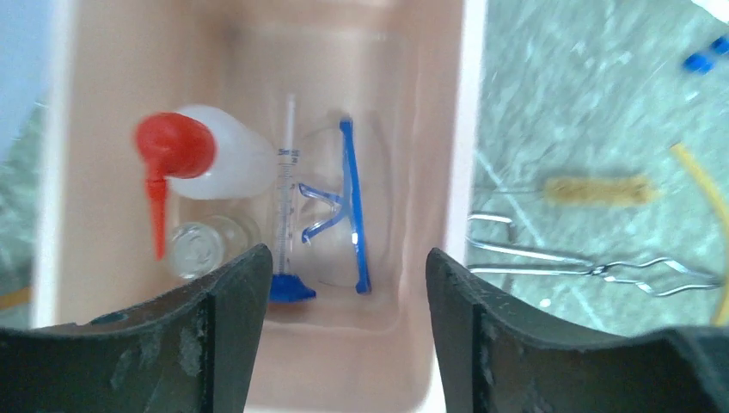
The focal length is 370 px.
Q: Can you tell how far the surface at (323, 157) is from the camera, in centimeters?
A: 31.4 centimeters
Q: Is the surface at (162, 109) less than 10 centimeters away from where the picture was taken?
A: no
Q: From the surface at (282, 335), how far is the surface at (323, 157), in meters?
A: 0.146 meters
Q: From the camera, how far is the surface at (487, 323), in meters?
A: 0.076 meters
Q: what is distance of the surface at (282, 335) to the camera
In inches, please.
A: 10.6 inches
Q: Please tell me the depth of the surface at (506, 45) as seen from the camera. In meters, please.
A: 0.321 meters
